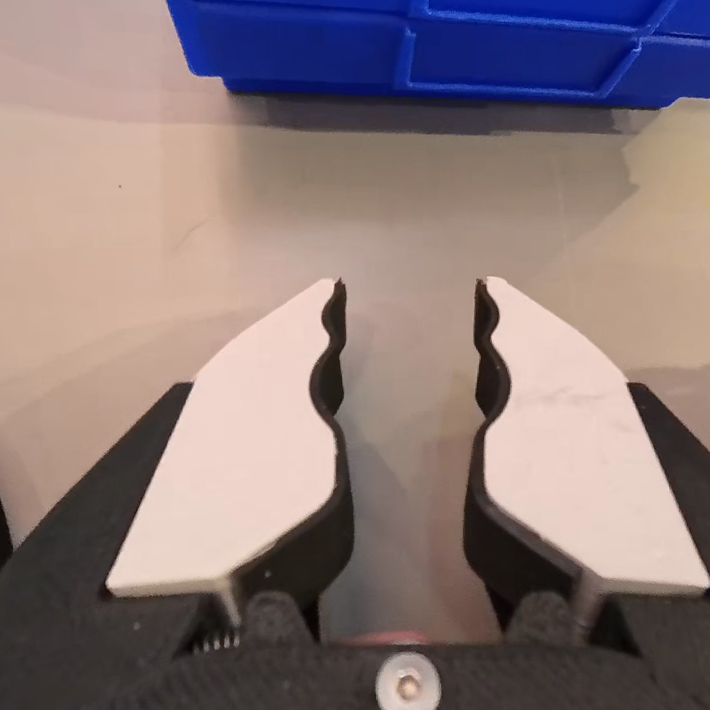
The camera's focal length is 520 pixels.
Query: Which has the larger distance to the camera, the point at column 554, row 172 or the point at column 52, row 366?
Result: the point at column 554, row 172
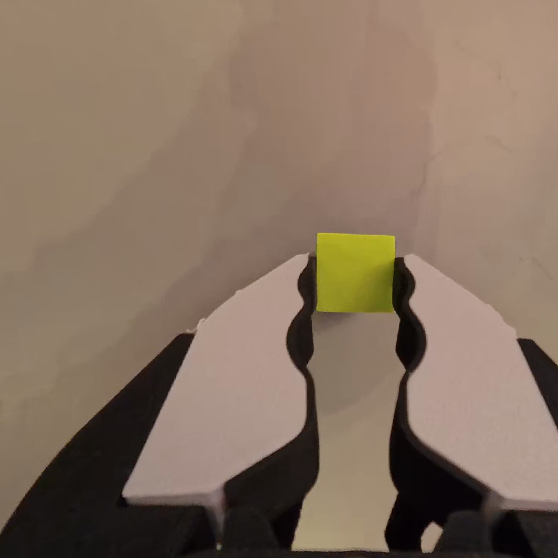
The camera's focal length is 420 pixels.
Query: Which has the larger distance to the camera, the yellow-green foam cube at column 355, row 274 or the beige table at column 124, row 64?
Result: the beige table
